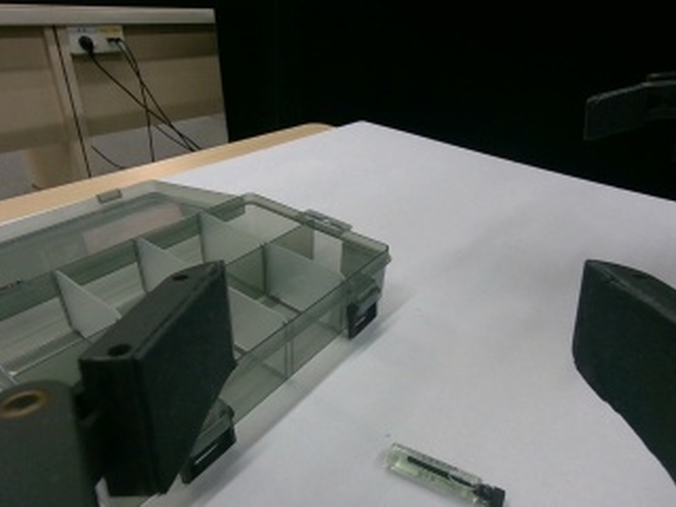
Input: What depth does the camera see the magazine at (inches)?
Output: This photo doesn't show any magazine.
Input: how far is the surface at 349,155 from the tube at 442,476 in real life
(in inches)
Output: 17.1 inches
